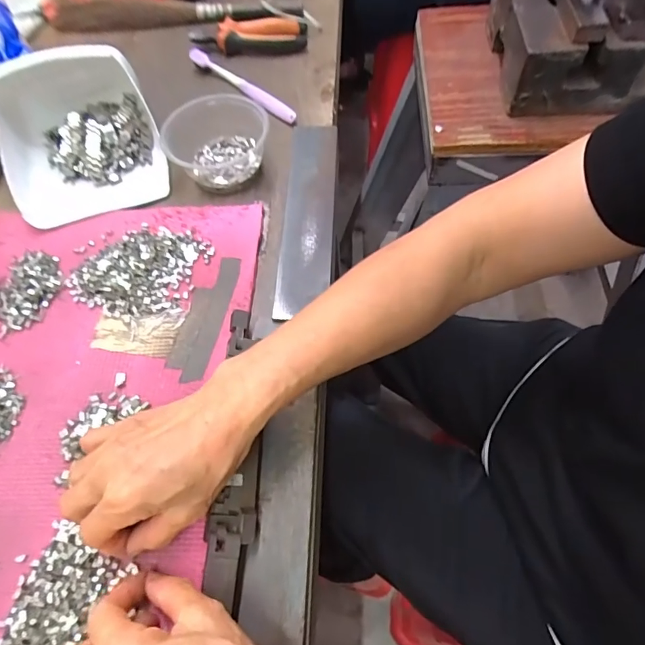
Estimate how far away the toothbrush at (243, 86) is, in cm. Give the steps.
Edges: (189, 51), (296, 120)
Physical span across the line of sight ≈ 15.5 cm
Span in pixels = √((296 − 189)² + (120 − 51)²) = 127 px
Focal length ≈ 450 px
Depth = focal length × physical span ÷ span in pixels = 450 × 15.5 ÷ 127 = 54.9 cm
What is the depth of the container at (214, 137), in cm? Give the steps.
Edges: (159, 132), (268, 132)
Physical span across the line of sight ≈ 11.4 cm
Span in pixels = 268 − 159 = 109 px
Depth = focal length × physical span ÷ span in pixels = 450 × 11.4 ÷ 109 = 47.1 cm
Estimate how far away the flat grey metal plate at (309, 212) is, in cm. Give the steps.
Edges: (313, 127), (290, 319)
Physical span across the line of sight ≈ 19.4 cm
Span in pixels = √((313 − 290)² + (319 − 127)²) = 193 px
Depth = focal length × physical span ÷ span in pixels = 450 × 19.4 ÷ 193 = 45.2 cm
